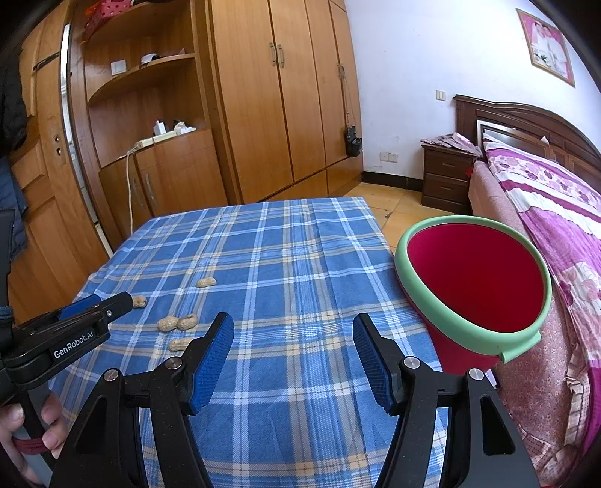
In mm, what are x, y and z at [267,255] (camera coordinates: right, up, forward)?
(-42, 2, 348)

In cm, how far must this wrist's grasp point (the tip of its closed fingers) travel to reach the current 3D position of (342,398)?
9.3

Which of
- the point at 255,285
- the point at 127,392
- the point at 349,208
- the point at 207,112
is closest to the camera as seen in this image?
the point at 127,392

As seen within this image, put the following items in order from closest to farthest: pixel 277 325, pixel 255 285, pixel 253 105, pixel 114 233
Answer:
pixel 277 325 → pixel 255 285 → pixel 253 105 → pixel 114 233

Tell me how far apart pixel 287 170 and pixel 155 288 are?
1.069 m

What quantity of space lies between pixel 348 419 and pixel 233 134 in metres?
1.015

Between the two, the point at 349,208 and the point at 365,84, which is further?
the point at 365,84

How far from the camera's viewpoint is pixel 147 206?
32.90 inches

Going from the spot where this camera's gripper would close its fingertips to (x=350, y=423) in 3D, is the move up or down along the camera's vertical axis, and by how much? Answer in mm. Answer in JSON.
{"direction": "down", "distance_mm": 92}

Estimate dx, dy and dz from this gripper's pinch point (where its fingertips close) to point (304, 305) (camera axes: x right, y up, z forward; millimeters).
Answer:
(9, -18, 127)

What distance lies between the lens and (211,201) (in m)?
0.971

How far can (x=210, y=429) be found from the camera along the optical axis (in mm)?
144

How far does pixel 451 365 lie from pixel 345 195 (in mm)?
1915

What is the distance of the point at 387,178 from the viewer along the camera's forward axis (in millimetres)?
2081

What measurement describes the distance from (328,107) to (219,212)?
1.351 meters

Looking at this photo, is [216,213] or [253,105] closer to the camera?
[216,213]

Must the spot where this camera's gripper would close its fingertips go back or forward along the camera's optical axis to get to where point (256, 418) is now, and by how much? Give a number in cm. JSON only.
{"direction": "forward", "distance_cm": 2.5}

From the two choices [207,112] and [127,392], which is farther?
[207,112]

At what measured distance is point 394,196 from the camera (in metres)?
1.906

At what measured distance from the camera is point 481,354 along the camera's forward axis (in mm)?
163

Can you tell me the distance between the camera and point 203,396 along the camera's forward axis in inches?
2.71

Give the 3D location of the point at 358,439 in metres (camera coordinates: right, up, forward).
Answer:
(0.047, -0.136, 0.129)

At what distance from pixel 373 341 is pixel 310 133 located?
145.3cm

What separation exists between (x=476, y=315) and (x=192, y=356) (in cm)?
50.2

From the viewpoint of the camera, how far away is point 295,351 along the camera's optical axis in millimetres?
208

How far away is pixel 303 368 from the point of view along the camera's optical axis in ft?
0.627

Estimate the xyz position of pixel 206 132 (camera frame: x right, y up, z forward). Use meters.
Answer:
(-0.379, 0.527, 0.831)
